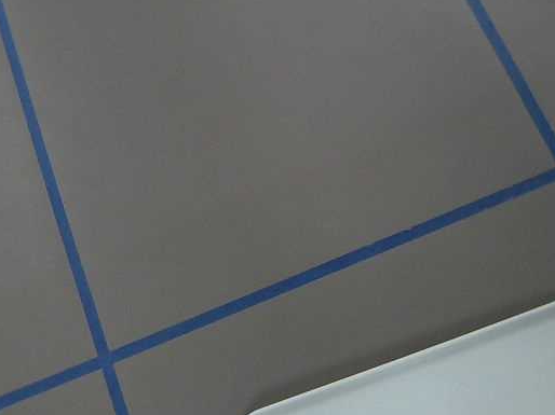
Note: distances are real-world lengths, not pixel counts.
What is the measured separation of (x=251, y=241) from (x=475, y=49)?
0.819ft

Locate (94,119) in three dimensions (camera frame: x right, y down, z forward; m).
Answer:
(-0.166, -0.080, 0.452)

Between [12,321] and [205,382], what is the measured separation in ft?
0.576

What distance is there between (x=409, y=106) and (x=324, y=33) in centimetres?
10.0

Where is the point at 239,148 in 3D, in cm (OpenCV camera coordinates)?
(-3.3, -5.1, 43.2)

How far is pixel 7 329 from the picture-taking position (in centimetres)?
42.4

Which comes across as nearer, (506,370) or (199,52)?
(506,370)

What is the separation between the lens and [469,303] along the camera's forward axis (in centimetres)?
38.8

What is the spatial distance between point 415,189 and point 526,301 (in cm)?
11.9

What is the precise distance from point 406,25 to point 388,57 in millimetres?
34

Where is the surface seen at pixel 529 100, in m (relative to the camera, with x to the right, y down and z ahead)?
(0.206, -0.087, 0.412)

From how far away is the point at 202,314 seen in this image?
1.342 feet

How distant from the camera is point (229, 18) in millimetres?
456

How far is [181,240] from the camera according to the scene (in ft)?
1.385

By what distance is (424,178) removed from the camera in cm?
41.0

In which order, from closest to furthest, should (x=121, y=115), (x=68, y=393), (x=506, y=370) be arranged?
(x=506, y=370) → (x=68, y=393) → (x=121, y=115)

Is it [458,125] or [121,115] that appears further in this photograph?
[121,115]

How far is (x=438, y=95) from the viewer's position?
0.421 meters

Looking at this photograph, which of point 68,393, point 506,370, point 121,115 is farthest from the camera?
point 121,115

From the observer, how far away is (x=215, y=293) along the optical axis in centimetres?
41.1

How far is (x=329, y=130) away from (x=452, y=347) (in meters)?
0.197

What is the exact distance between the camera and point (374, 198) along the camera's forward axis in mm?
411

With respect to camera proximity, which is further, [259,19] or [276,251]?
[259,19]
